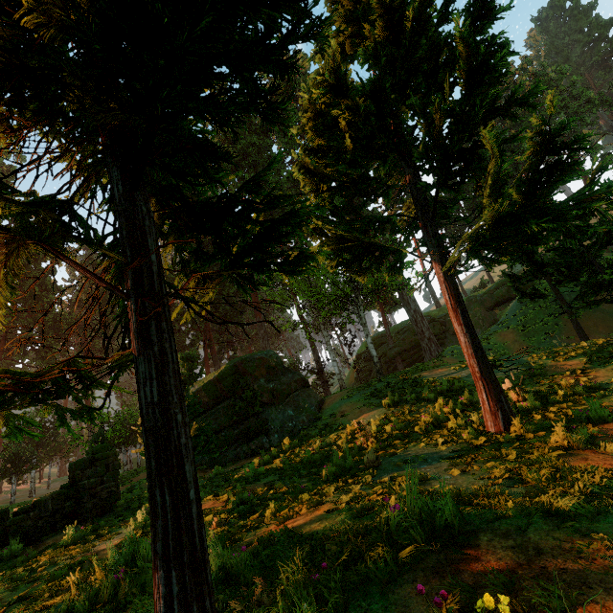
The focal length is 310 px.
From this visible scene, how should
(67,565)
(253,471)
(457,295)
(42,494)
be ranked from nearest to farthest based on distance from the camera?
(67,565)
(457,295)
(253,471)
(42,494)

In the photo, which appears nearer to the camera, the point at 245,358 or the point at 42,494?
the point at 245,358

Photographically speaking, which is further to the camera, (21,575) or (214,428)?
(214,428)

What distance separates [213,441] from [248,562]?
4.96 m

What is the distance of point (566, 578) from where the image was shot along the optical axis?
1856 mm

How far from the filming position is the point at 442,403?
10.7m

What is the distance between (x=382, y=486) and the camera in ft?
14.6

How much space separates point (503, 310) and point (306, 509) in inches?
1593

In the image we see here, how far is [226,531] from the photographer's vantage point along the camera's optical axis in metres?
5.12

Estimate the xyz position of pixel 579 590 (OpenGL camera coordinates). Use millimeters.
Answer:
(1555, -1615, -1743)

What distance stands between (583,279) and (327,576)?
21449 millimetres

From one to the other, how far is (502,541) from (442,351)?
27.7 m

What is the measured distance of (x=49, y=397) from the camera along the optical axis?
5.65 ft

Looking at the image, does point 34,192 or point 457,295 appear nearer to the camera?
point 34,192

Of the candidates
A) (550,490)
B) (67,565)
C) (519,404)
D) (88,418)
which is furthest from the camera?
(519,404)

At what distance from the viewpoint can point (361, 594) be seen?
2148 mm

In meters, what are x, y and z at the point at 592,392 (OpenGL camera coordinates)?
(7.91, -2.37, -8.48)

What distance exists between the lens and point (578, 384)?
31.1 ft

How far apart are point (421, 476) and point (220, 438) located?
12.0 meters

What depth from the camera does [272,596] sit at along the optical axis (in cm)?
235

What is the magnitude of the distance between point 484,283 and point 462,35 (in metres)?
57.6

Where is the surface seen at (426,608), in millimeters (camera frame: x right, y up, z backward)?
(730, -1834, -1860)

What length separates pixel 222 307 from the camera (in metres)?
33.8
